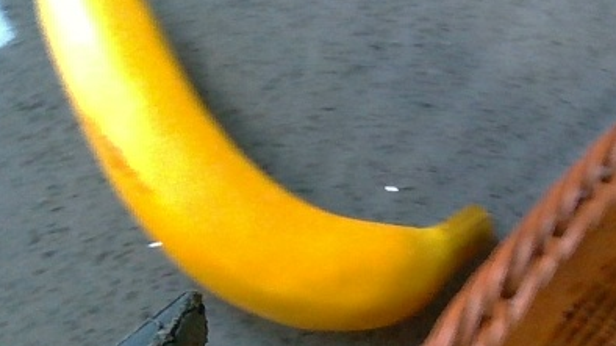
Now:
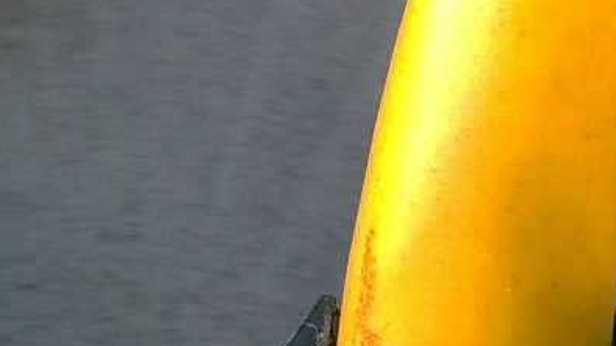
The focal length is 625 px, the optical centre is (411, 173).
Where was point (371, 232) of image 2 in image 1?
moved
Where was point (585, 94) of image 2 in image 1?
moved
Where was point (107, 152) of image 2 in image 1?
out of view
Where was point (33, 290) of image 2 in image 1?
out of view
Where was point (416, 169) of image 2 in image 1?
moved
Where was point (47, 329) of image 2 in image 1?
out of view
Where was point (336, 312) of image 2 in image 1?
on the gripper
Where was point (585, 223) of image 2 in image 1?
moved
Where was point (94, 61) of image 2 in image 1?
out of view
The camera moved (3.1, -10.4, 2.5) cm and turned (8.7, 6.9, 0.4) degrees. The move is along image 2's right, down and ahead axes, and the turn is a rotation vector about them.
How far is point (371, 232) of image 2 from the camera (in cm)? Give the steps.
Same point in image 1: it moved, so can't triangulate
Depth by eye ~ 7.7 cm
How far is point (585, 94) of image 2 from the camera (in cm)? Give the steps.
Same point in image 1: it moved, so can't triangulate
Depth by eye ~ 7.5 cm
